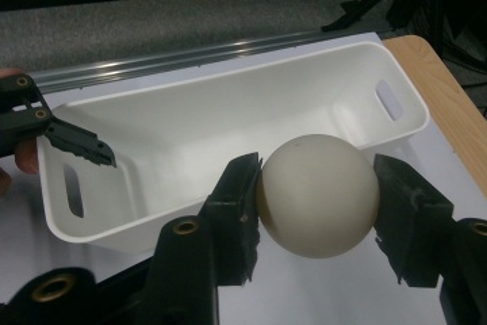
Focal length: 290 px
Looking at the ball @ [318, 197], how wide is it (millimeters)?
36 millimeters.
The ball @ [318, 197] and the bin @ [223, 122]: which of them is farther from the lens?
The bin.
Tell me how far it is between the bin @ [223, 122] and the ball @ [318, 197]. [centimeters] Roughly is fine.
22 centimeters.
